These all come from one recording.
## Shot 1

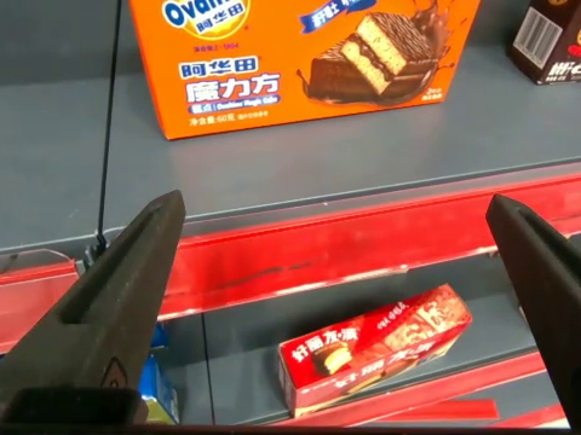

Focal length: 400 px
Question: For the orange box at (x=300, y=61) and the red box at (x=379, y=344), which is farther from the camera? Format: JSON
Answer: {"estimate": "red box"}

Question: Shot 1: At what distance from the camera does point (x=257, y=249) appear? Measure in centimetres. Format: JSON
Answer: {"estimate_cm": 19.9}

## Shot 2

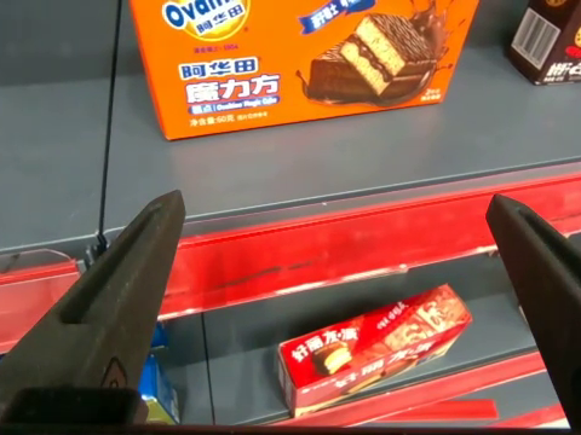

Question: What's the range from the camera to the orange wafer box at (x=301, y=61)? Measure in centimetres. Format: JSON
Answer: {"estimate_cm": 21.3}

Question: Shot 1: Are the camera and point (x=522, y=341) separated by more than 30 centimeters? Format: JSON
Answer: {"estimate": true}

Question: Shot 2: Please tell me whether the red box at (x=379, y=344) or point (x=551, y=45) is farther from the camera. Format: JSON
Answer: {"estimate": "red box at (x=379, y=344)"}

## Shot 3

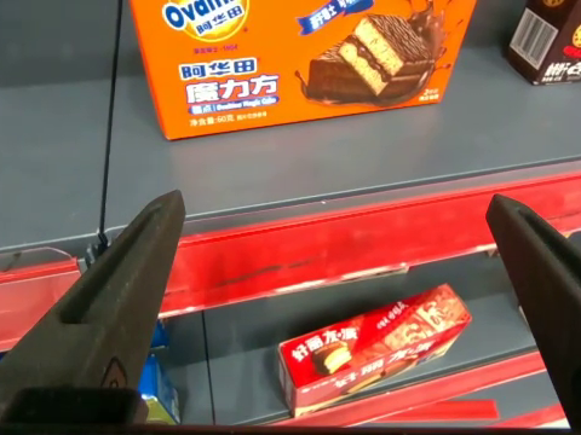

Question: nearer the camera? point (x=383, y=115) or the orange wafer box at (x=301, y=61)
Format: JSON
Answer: {"estimate": "orange wafer box at (x=301, y=61)"}

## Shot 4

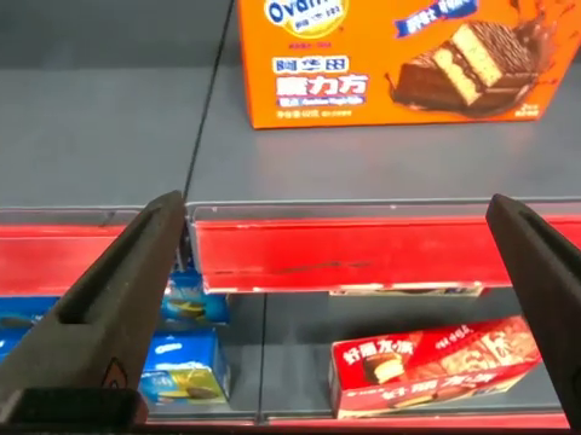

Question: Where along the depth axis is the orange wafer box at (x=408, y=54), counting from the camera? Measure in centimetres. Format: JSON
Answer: {"estimate_cm": 20.7}

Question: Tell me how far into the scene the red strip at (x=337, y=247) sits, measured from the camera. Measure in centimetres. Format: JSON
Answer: {"estimate_cm": 20.6}

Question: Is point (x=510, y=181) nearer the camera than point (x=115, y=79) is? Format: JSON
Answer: {"estimate": true}

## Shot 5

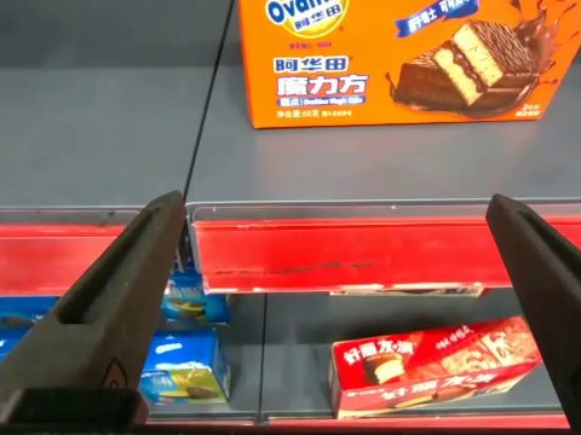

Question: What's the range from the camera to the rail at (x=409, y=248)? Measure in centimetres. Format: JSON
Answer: {"estimate_cm": 20.5}

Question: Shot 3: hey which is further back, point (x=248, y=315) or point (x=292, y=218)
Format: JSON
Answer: {"estimate": "point (x=248, y=315)"}

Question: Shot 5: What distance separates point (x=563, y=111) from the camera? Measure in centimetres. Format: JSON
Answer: {"estimate_cm": 24.2}

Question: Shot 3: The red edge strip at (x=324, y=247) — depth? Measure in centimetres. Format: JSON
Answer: {"estimate_cm": 21.2}

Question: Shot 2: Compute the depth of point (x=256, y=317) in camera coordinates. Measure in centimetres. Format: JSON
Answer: {"estimate_cm": 59.6}

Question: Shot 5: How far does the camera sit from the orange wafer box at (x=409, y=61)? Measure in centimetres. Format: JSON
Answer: {"estimate_cm": 20.9}

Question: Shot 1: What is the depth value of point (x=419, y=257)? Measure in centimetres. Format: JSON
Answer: {"estimate_cm": 22.8}

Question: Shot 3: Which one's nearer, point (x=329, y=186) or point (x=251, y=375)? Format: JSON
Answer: {"estimate": "point (x=329, y=186)"}

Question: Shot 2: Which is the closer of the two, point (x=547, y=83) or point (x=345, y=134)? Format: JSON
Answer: {"estimate": "point (x=345, y=134)"}

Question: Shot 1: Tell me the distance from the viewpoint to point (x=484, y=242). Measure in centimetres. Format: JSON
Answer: {"estimate_cm": 23.4}

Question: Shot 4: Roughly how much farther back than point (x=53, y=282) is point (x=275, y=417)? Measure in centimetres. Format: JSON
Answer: {"estimate_cm": 28.6}

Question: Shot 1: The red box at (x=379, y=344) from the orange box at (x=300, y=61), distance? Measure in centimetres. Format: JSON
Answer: {"estimate_cm": 36.1}

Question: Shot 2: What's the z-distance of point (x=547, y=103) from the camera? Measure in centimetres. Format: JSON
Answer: {"estimate_cm": 26.3}

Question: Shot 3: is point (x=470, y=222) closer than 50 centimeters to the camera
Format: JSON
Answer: {"estimate": true}

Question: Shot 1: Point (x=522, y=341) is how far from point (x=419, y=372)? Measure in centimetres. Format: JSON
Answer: {"estimate_cm": 17.3}

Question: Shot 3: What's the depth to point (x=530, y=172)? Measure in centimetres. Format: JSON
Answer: {"estimate_cm": 22.5}

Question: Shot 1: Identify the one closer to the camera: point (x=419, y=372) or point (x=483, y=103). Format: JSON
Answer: {"estimate": "point (x=483, y=103)"}

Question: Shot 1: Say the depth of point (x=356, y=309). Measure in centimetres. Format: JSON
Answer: {"estimate_cm": 60.0}

